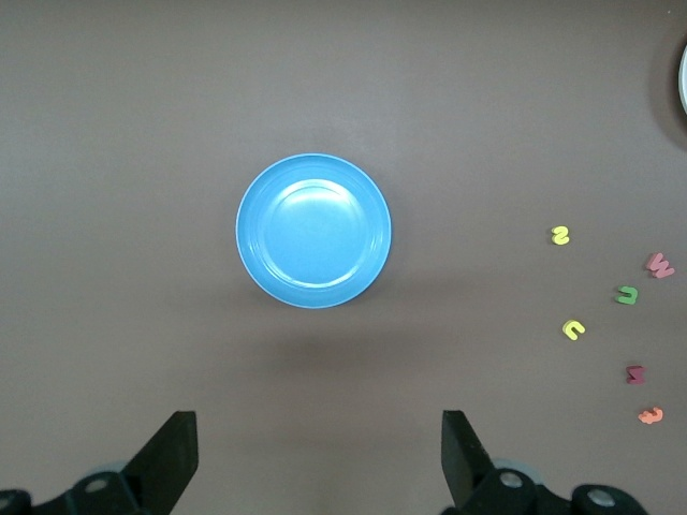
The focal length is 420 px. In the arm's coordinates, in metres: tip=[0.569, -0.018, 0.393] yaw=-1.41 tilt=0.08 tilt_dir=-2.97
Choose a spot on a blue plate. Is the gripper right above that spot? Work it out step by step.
Blue plate: pixel (313, 220)
Spot straight below the gripper: (338, 259)
Error right in the image ~ -0.031 m
Error up in the image ~ 0.052 m
Image right, in the arm's axes = (cos(yaw), sin(yaw)) = (cos(-1.41), sin(-1.41)) = (0.160, -0.987)
Image up, in the arm's axes = (-sin(yaw), cos(yaw)) = (0.987, 0.160)
Move = error right * image right + error up * image up = -0.031 * (0.160, -0.987) + 0.052 * (0.987, 0.160) = (0.046, 0.039) m
Goal = tip + move = (0.569, -0.018) + (0.046, 0.039) = (0.615, 0.021) m
Length of the move = sqrt(0.046**2 + 0.039**2) = 0.060 m
Lined up (within 0.02 m)? 0.060 >= 0.02, so no
